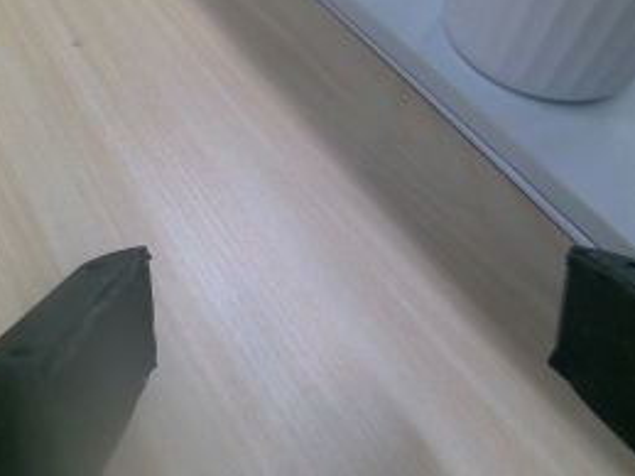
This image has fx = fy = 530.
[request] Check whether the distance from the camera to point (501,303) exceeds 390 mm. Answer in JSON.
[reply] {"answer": false}
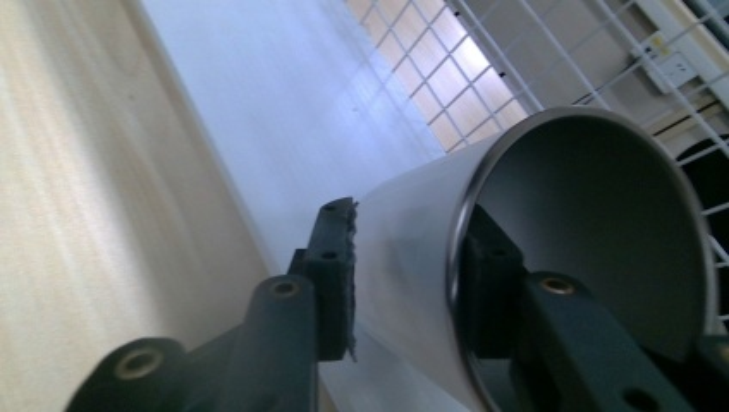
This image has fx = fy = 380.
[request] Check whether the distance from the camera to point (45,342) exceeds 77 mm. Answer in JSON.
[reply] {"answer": true}
